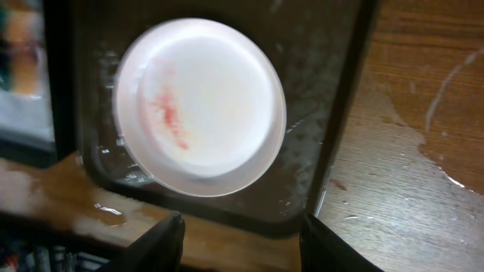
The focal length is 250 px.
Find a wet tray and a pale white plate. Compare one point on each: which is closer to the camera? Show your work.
Wet tray: at (310, 33), depth ~ 23.5 cm
Pale white plate: at (199, 106), depth ~ 27.8 cm
Depths: 23.5 < 27.8
Closer to the camera: wet tray
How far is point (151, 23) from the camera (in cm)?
26.6
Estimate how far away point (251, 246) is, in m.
0.311
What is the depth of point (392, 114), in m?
0.238
